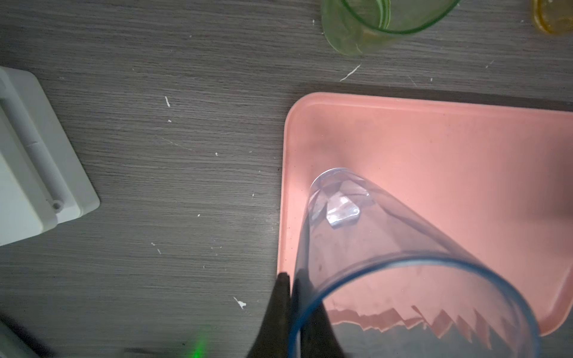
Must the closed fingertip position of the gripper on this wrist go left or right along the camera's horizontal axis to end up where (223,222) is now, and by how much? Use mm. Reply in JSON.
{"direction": "left", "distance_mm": 83}

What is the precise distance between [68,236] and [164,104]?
0.644 feet

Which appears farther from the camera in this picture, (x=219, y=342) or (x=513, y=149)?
(x=219, y=342)

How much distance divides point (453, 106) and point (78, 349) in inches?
21.89

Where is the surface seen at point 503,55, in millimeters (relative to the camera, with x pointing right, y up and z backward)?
(212, 109, -201)

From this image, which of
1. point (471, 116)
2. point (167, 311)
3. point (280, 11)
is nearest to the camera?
point (280, 11)

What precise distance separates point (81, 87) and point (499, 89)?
42.7 centimetres

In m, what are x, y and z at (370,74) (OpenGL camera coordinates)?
(0.077, 0.091, -0.203)

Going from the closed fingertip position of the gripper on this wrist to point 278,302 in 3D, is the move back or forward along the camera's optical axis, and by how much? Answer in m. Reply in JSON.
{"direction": "back", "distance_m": 0.018}

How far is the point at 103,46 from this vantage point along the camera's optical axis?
19.1cm

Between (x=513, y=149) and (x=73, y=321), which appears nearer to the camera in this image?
(x=513, y=149)

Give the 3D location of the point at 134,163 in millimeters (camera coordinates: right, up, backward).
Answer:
(-175, 8, -219)

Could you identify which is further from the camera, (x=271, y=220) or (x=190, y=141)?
(x=271, y=220)

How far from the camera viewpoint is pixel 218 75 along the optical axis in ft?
0.65

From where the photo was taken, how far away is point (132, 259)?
248 mm

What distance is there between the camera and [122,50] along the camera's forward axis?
19.2cm

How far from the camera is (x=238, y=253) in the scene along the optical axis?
0.25m

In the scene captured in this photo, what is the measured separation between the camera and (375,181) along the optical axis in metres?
0.23

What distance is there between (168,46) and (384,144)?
0.24 meters

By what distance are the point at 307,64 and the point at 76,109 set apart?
0.24m

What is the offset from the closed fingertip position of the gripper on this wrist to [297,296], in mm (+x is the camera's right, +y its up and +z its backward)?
(2, 6, 17)

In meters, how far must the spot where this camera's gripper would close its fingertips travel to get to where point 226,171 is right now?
0.16

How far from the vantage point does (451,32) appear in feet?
0.64

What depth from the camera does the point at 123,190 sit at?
8.91 inches

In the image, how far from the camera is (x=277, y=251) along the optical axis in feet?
0.82

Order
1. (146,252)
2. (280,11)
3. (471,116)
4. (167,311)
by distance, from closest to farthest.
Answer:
(280,11), (471,116), (146,252), (167,311)

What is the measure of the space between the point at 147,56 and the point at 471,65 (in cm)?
32.2
